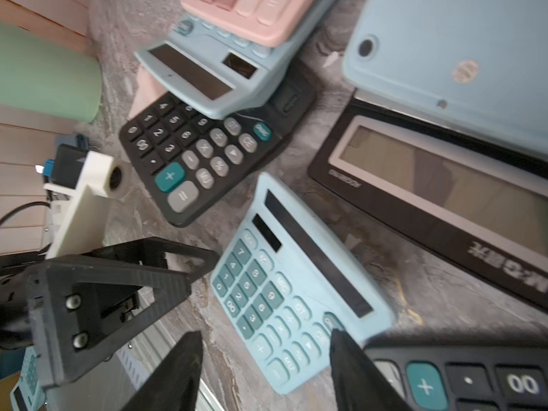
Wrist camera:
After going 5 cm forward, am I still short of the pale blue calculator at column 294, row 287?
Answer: Yes
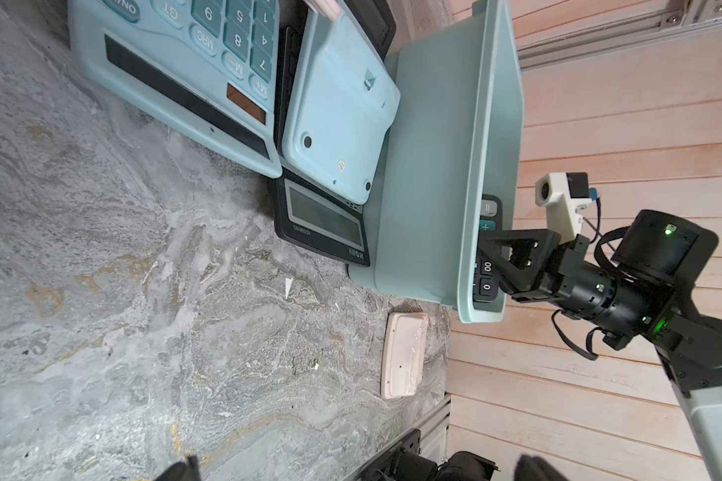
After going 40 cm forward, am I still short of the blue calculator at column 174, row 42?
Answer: No
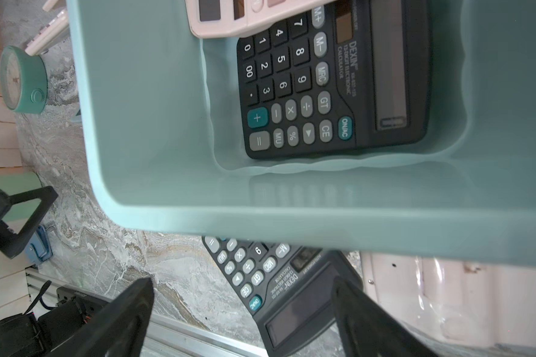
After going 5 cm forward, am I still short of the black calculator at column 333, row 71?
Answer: Yes
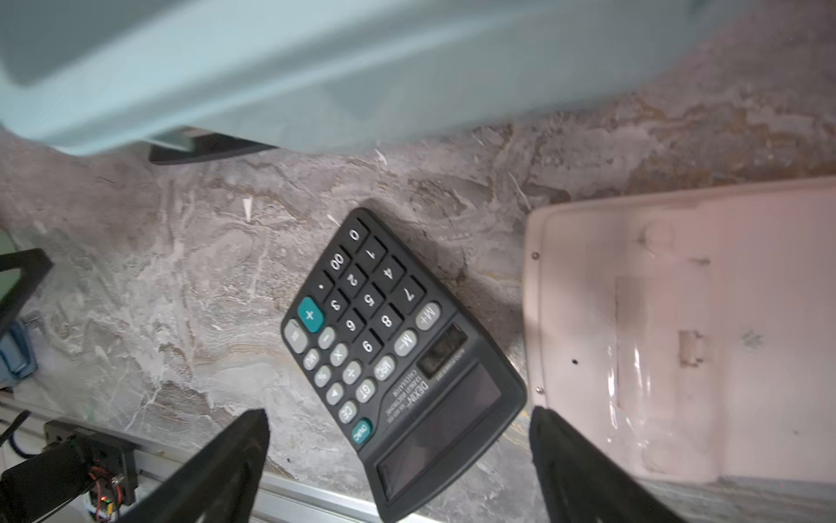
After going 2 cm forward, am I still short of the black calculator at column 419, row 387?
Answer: Yes
